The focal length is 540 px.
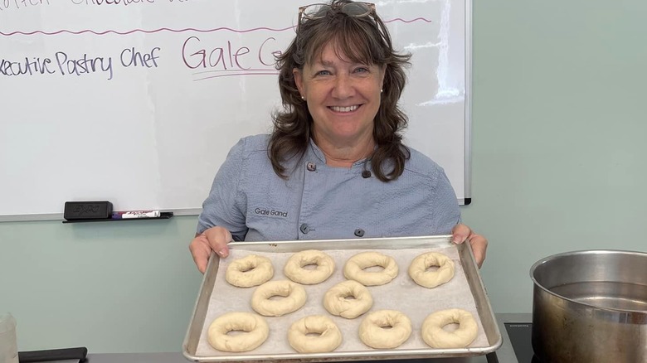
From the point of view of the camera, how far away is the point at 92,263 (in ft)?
7.28

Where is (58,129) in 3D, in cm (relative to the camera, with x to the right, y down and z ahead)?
(-101, -20, 207)

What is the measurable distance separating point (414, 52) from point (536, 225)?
0.84 metres

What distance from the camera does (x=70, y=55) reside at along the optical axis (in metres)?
2.01

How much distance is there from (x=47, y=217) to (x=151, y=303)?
1.76 ft

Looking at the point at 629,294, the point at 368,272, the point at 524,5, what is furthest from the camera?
the point at 524,5

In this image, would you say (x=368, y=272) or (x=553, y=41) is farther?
(x=553, y=41)

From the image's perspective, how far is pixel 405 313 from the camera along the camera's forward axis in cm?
128

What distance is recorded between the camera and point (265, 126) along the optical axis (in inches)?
81.7

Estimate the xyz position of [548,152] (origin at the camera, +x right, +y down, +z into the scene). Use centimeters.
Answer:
(87, -11, 210)

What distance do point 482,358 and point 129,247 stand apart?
151cm

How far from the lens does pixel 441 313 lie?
121 centimetres

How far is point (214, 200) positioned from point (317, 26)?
60cm

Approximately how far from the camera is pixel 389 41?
1.54 m

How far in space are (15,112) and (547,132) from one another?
2028 millimetres

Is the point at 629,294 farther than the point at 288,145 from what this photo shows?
No

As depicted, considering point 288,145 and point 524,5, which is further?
point 524,5

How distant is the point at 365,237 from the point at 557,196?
99 cm

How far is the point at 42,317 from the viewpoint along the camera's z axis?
227 cm

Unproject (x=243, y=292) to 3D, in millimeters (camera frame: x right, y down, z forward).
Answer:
(-201, 278, 1363)

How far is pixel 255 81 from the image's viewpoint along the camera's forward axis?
2.03m

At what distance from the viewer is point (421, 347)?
115 cm

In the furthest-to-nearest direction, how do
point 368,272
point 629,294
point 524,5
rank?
1. point 524,5
2. point 368,272
3. point 629,294
